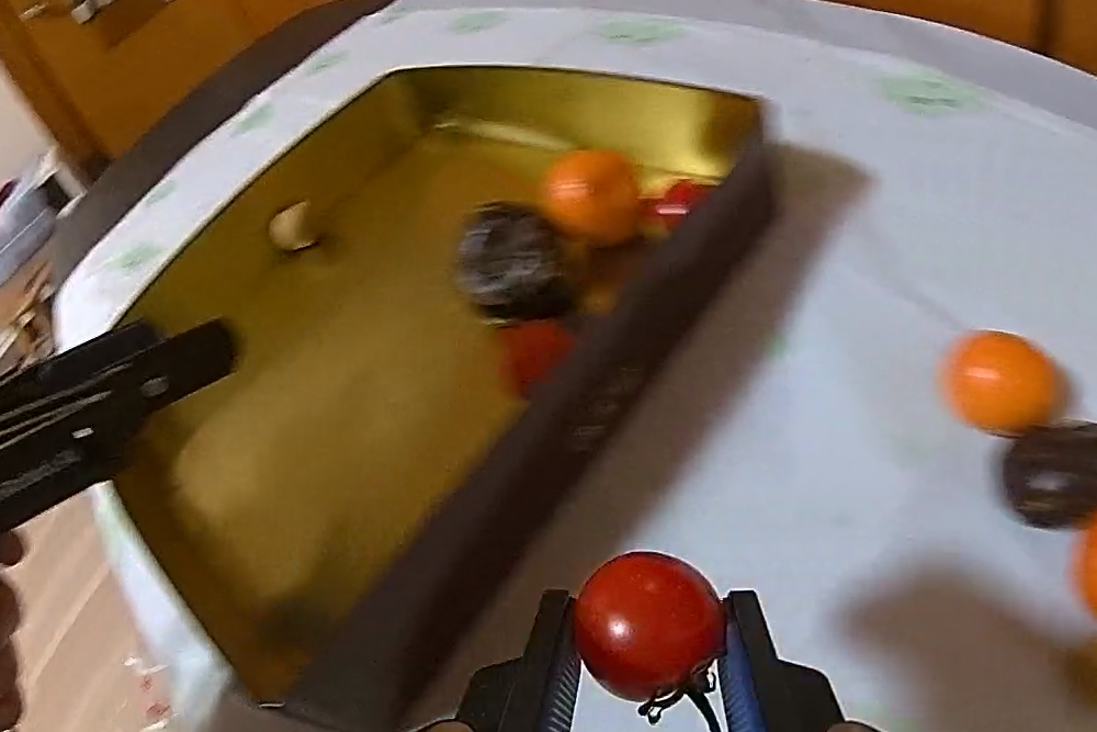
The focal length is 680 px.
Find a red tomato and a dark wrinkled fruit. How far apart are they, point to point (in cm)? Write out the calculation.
Red tomato: pixel (646, 612), depth ~ 10.8 cm
Dark wrinkled fruit: pixel (1066, 469), depth ~ 16.9 cm
Gap across the image ~ 12.3 cm
Depth gap = 16.9 - 10.8 = 6.1 cm
Distance = sqrt(gap across the image**2 + depth gap**2) = sqrt(12.3**2 + 6.1**2) = 13.7 cm
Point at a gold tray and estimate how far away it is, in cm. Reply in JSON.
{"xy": [286, 494], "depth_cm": 25.8}
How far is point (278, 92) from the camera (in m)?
0.56
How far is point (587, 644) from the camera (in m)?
0.11
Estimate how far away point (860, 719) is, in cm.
17.4
